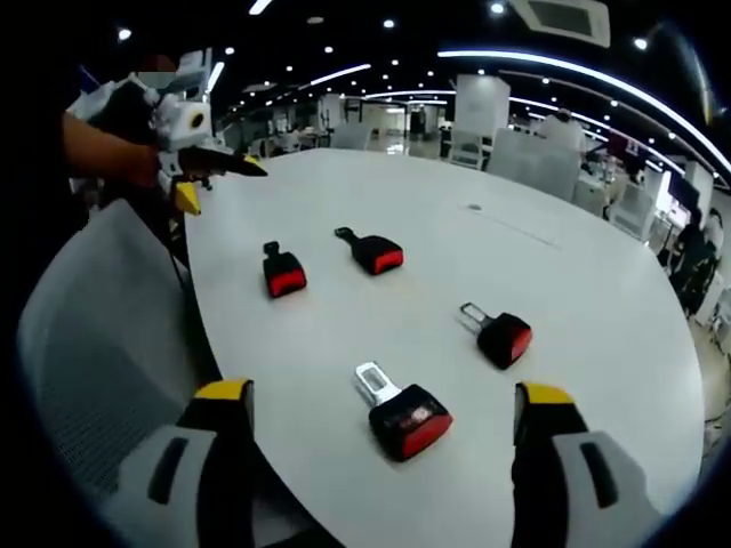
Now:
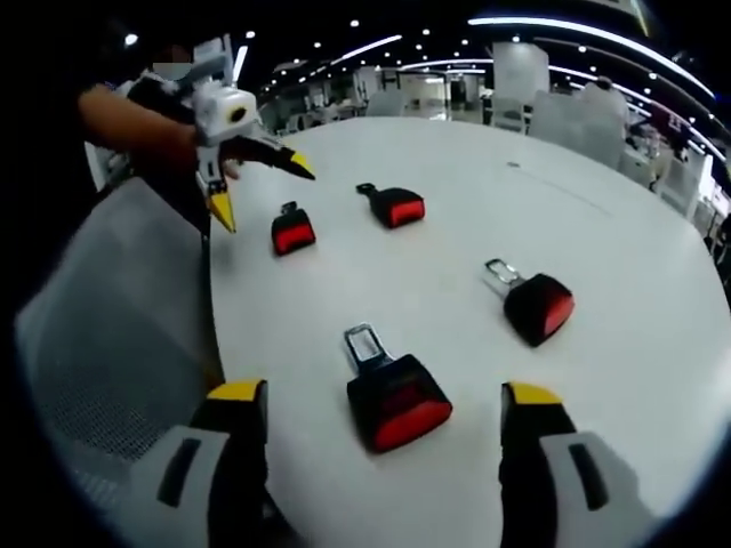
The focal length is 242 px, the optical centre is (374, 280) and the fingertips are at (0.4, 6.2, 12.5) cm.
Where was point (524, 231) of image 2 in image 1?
[488, 274]
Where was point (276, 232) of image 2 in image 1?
[270, 276]
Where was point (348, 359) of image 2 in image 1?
[361, 391]
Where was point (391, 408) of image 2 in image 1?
[407, 426]
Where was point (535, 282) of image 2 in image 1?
[501, 320]
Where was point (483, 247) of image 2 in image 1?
[454, 291]
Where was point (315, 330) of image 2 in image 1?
[324, 368]
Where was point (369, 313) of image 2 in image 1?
[367, 350]
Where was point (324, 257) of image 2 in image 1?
[316, 302]
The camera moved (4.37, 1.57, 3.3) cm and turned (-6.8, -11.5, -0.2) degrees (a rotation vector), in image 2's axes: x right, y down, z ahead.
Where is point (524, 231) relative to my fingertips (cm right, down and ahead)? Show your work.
Same point in image 1: (488, 274)
Lens distortion: too large to triangulate
Estimated depth ~ 25.5 cm
Right of the camera ~ 18.8 cm
Down from the camera ~ -6.1 cm
Offset = (right, down, depth) - fingertips = (18.8, -6.1, 25.5) - (0.4, 6.2, 12.5) = (18.4, -12.3, 13.0) cm
Between the fingers? no
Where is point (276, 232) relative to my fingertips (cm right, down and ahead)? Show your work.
Same point in image 1: (270, 276)
Lens distortion: small
Without the rotation = (270, 276) rotated by (6.8, 11.5, 0.2) degrees = (323, 248)
Parallax in x = 323 - 276 = 47 px
Pixels from centre = 323 - 374 = -51 px
Depth = (focal length * move right - pixels from centre * move ahead) / parallax = (242 * 4.37 - (-51) * 3.3) / 47 = (1057.54 - (-168.3)) / 47 = 1225.84 / 47 = 26.1 cm
Right of the camera ~ -11.3 cm
Down from the camera ~ -5.6 cm
Offset = (right, down, depth) - fingertips = (-11.3, -5.6, 26.1) - (0.4, 6.2, 12.5) = (-11.7, -11.8, 13.6) cm
Between the fingers? no
